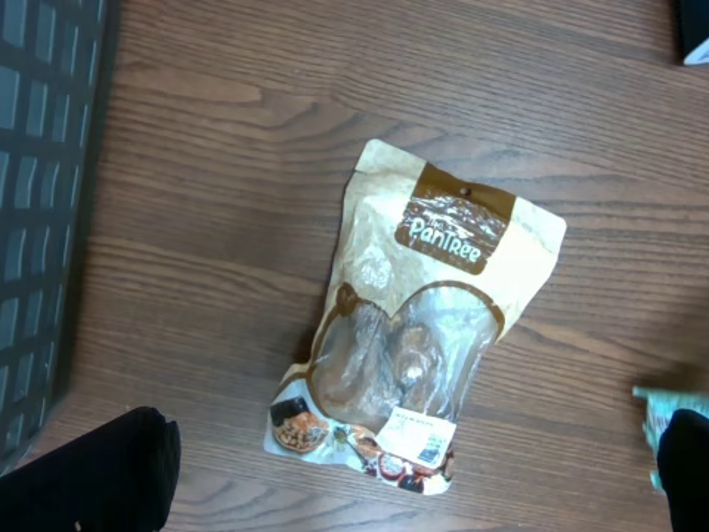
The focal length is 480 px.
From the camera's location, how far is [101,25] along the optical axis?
300mm

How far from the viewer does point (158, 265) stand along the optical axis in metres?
0.354

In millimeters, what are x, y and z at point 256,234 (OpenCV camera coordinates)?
(-69, -23, 350)

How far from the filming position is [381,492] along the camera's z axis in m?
0.367

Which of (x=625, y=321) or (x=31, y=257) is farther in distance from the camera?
(x=625, y=321)

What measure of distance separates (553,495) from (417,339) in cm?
17.9

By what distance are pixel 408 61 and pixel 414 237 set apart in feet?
0.410

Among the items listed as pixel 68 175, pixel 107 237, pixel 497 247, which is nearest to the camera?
pixel 68 175

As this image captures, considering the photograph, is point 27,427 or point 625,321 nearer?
point 27,427

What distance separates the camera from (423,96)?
337 mm

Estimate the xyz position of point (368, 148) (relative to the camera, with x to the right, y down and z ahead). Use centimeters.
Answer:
(1.1, -8.3, 34.1)

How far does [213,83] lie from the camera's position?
0.341 m

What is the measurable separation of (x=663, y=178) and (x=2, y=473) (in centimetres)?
46.7

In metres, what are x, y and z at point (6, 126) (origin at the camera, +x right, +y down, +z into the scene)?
(-0.155, -0.062, 0.229)

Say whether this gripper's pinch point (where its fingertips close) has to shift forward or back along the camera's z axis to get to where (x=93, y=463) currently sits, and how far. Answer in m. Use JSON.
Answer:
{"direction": "back", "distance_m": 0.018}

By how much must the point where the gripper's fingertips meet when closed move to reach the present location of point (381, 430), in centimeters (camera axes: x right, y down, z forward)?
(1.1, 7.8, 23.1)

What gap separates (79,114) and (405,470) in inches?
12.05

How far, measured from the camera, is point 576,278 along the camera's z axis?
1.139ft

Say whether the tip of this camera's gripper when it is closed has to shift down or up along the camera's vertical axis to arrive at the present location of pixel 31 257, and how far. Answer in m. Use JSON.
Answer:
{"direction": "up", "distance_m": 0.038}

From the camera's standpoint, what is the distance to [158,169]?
0.348m

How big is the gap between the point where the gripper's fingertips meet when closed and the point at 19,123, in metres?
0.240

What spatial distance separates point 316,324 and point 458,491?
172 millimetres

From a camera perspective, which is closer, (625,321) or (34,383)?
(34,383)

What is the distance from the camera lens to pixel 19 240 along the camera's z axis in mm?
258

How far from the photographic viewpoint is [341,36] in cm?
33.5

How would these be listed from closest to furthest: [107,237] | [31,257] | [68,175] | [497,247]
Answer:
[31,257] < [68,175] < [497,247] < [107,237]

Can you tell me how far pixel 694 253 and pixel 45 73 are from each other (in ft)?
1.416
